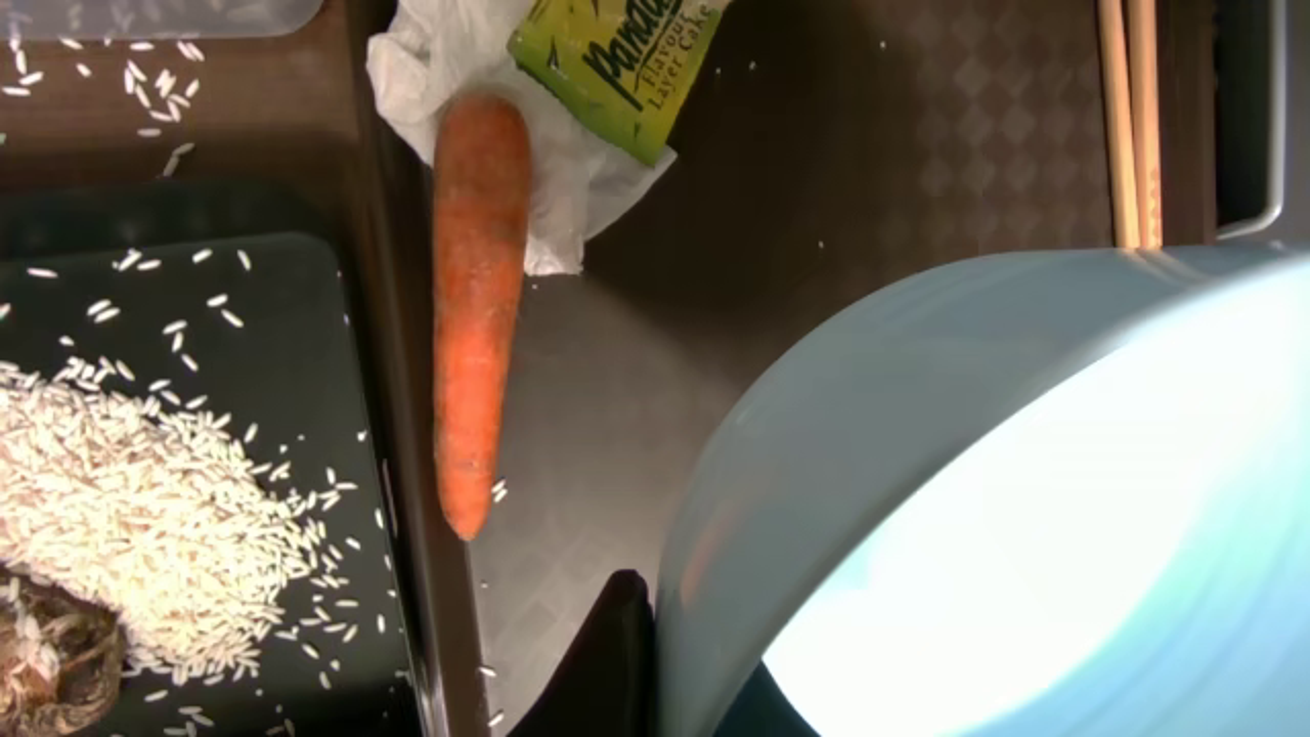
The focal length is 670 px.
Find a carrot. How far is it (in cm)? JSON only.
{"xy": [484, 152], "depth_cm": 18.9}
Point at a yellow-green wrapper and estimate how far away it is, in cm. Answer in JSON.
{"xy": [610, 52], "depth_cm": 20.3}
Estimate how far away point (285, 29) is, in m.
0.200
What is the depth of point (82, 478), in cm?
19.9
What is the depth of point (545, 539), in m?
0.227
